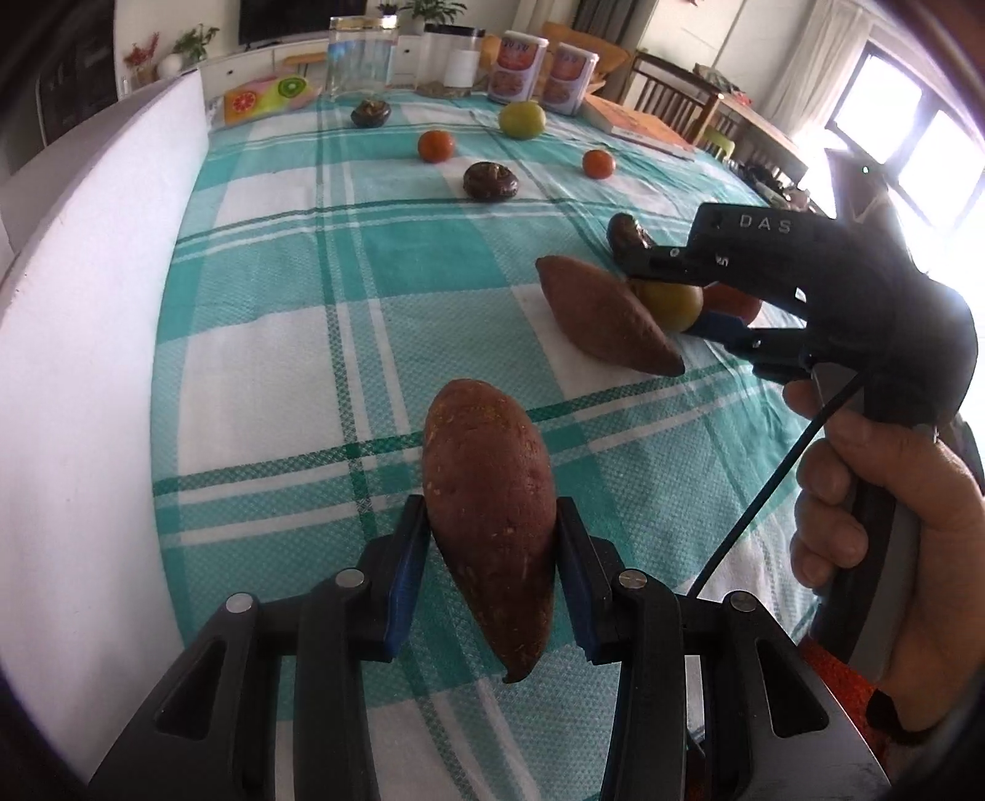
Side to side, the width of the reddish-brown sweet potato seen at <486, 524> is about 35 mm.
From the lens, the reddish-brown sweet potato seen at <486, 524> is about 99 mm away.
